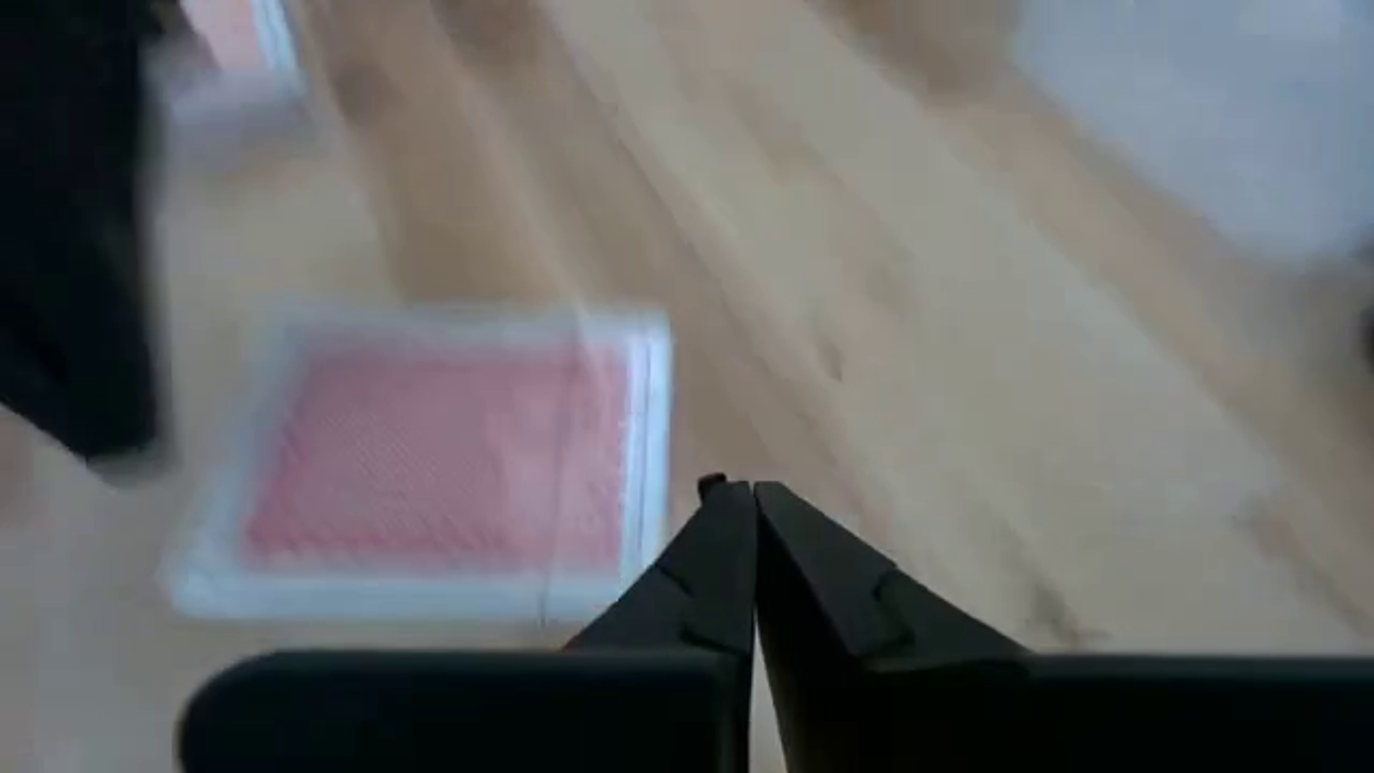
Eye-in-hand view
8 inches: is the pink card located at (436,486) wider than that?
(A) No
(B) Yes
A
